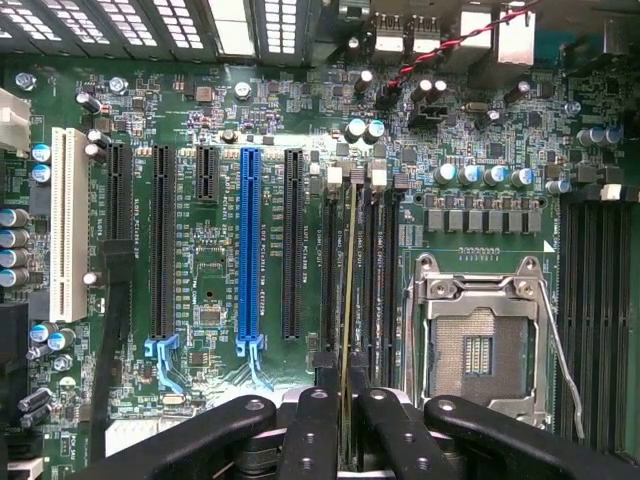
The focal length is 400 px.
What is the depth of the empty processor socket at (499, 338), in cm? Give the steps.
Actual span ~ 7.2 cm
Edges: (414, 338), (547, 339)
Apparent span = sqrt((547 - 414)**2 + (339 - 338)**2) = 133 px
Distance = focal length * actual span / apparent span = 400 * 7.2 / 133 = 21.7 cm
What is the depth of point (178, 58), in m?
0.19
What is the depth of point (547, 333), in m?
0.20
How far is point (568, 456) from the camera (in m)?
0.08
